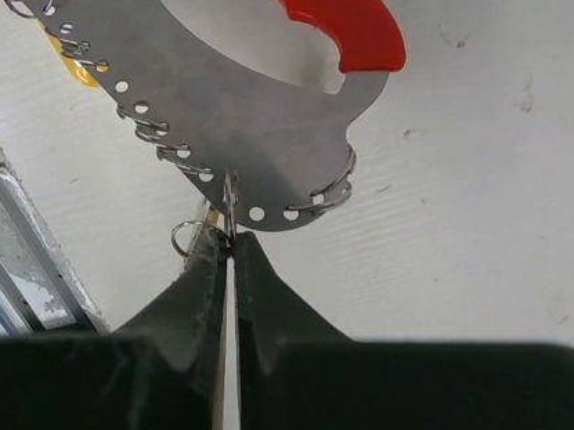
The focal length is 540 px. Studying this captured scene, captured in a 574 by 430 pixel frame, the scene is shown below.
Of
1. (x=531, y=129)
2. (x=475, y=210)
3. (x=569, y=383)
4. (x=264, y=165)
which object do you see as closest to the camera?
(x=569, y=383)

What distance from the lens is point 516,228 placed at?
10.65 inches

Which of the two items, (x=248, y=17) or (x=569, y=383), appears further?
(x=248, y=17)

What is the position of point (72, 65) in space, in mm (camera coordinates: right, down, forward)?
(-92, -64, 220)

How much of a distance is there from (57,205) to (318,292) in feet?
0.47

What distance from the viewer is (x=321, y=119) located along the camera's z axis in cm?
15.9

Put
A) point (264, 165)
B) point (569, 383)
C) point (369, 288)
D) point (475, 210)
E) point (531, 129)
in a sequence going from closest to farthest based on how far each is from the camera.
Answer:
point (569, 383), point (264, 165), point (531, 129), point (475, 210), point (369, 288)

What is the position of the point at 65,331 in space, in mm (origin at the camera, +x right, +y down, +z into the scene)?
(-129, 68, 309)

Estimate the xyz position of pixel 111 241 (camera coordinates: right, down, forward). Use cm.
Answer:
(-9.1, 1.4, 27.4)

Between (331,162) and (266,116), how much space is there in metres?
0.02

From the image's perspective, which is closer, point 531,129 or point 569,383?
point 569,383

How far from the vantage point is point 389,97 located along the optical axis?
0.23 metres

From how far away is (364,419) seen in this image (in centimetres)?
3.3

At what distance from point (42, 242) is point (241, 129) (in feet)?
0.57

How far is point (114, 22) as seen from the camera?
0.17 m

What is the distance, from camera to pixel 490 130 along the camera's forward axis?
243 mm

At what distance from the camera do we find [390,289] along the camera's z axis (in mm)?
290

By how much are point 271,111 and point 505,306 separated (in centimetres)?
19.7

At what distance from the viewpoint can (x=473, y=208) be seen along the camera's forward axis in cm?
26.4

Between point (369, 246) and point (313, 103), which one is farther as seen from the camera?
point (369, 246)

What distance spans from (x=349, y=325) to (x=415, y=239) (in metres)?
0.06

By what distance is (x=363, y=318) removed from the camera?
0.30 meters

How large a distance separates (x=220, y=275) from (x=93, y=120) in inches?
6.32
